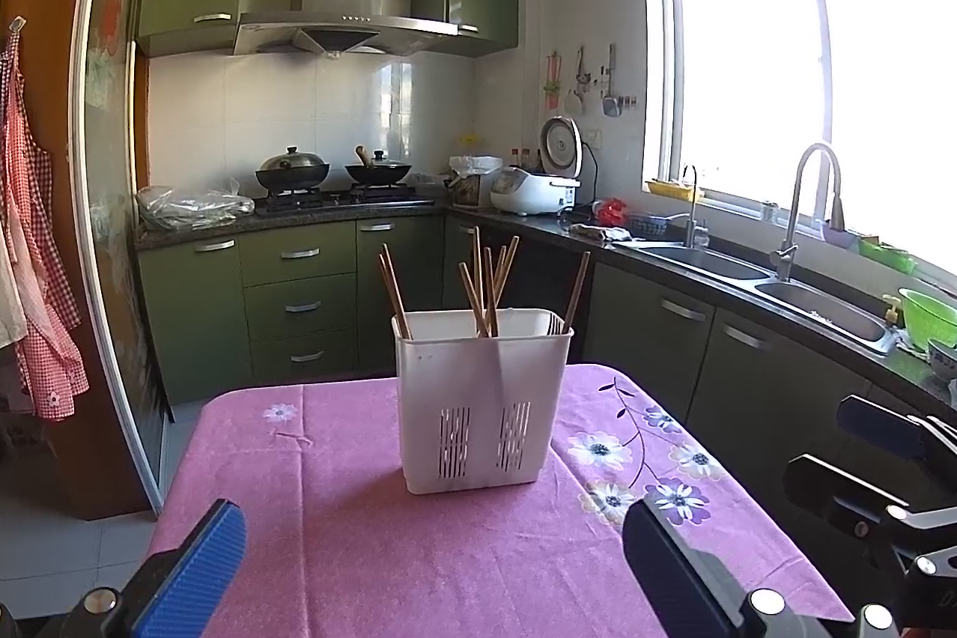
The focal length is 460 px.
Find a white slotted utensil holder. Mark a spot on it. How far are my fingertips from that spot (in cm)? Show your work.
Where the fingertips would meet: pixel (431, 498), depth ≈ 13.1 cm
White slotted utensil holder: pixel (480, 399), depth ≈ 37.4 cm
Forward = object depth - fingertip depth = 37.4 - 13.1 = 24.3 cm
Right of the fingertips ≈ 3.9 cm
Down from the fingertips ≈ -1.7 cm
Total distance = √(forward² + right² + down²) = √(24.3² + 3.9² + (-1.7)²) = 24.7 cm
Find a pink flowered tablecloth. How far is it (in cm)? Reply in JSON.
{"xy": [423, 582], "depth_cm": 32.7}
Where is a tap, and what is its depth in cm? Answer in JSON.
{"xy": [796, 197], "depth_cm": 89.4}
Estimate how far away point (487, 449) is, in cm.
40.3
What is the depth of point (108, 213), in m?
1.101
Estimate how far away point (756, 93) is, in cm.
108.1
